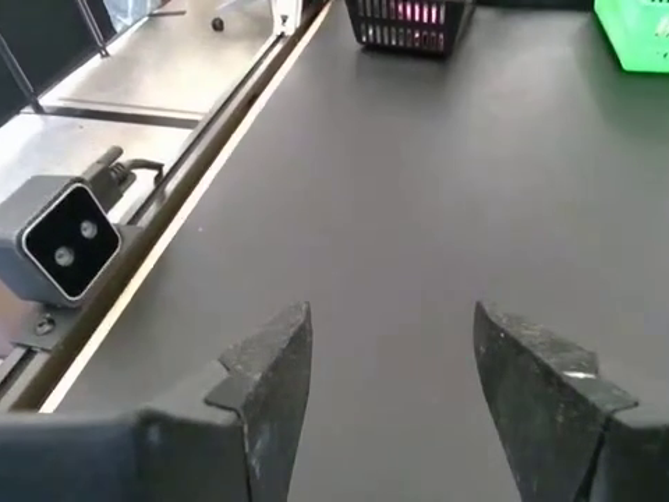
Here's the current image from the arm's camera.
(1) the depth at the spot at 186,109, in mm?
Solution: About 1861mm from the camera.
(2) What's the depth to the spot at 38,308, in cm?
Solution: I'd estimate 22.6cm.
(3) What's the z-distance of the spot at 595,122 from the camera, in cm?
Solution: I'd say 30.8cm.
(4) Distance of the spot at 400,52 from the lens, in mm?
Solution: Its depth is about 401mm.
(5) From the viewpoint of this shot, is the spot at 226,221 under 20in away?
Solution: yes
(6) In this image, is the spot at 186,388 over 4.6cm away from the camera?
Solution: yes
